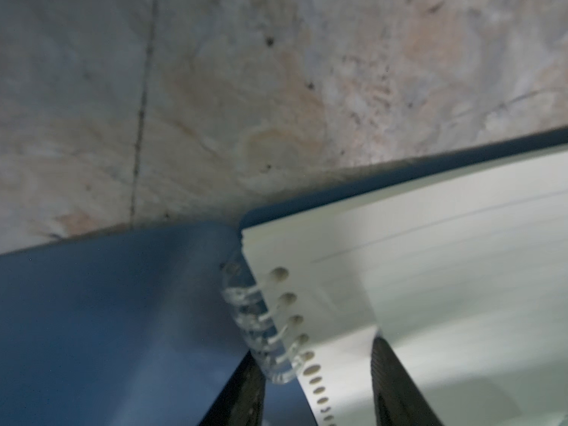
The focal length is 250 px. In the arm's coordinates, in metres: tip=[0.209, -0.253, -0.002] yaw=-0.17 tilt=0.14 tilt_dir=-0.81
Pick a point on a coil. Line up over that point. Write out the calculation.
Coil: pixel (257, 325)
Spot straight below the gripper: (318, 345)
Error right in the image ≈ -0.018 m
Error up in the image ≈ 0.026 m
Image right, in the arm's axes = (cos(yaw), sin(yaw)) = (cos(-0.17), sin(-0.17)) = (0.986, -0.169)
Image up, in the arm's axes = (-sin(yaw), cos(yaw)) = (0.169, 0.986)
Move = error right × image right + error up × image up = -0.018 × (0.986, -0.169) + 0.026 × (0.169, 0.986) = (-0.013, 0.029) m
New position = tip + move = (0.209, -0.253) + (-0.013, 0.029) = (0.196, -0.224) m
Length of the move = √((-0.013)² + 0.029²) = 0.032 m
Lined up before the move (within 0.02 m)? 0.032 ≥ 0.02, so no
